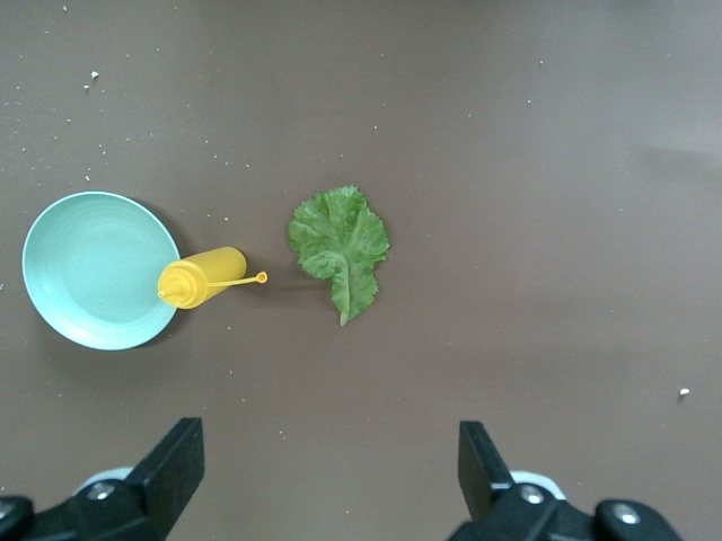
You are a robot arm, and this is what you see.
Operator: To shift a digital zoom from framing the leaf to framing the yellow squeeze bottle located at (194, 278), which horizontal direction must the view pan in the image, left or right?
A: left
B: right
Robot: A
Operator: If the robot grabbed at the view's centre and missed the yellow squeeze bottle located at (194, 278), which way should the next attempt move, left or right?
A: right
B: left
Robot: B
